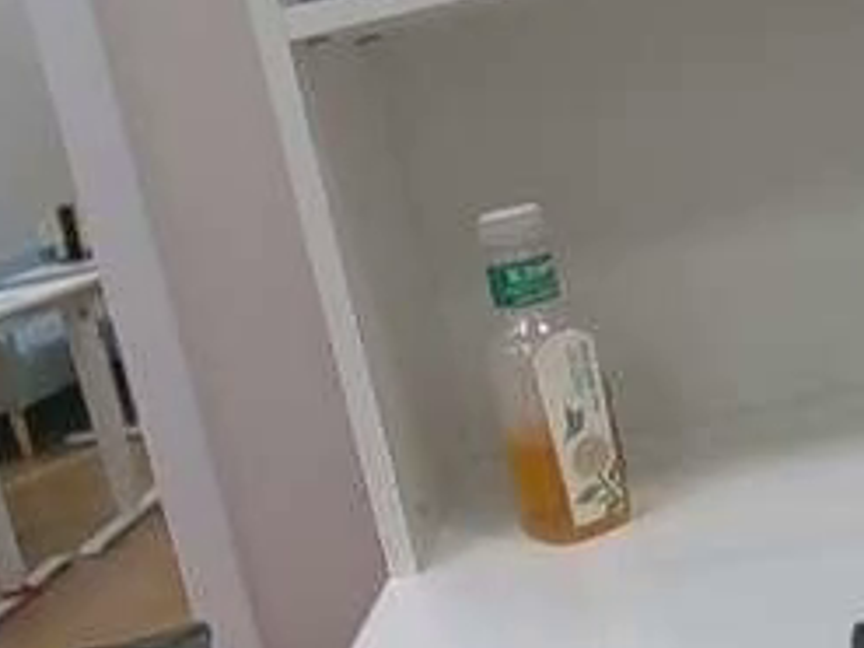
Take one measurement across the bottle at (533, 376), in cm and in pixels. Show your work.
Physical size ~ 6.2 cm
Edges: (493, 385), (596, 363)
Size in the image = sqrt((596 - 493)**2 + (385 - 363)**2) = 105 px
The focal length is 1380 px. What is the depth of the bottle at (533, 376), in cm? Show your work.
Distance = focal length * physical size / size in the image = 1380 * 6.2 / 105 = 81.5 cm
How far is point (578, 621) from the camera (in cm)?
69.9
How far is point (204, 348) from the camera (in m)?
1.068
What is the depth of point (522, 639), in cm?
69.4
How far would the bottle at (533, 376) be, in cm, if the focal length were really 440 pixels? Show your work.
Distance = focal length * physical size / size in the image = 440 * 6.2 / 105 = 26.0 cm
